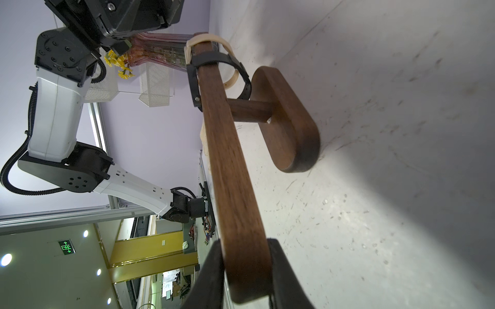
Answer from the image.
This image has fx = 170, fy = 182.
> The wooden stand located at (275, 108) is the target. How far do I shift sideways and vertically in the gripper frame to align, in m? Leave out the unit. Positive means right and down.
+0.03, -0.05
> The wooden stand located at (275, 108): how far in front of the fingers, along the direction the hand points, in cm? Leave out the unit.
10
